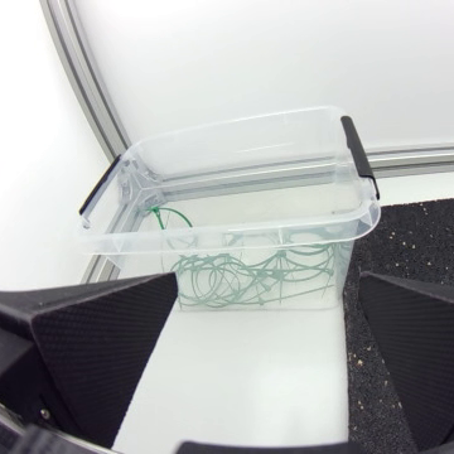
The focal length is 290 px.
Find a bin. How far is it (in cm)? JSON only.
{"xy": [232, 203], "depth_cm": 49.5}
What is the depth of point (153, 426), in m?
0.237
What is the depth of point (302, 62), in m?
0.396
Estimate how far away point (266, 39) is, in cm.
37.5
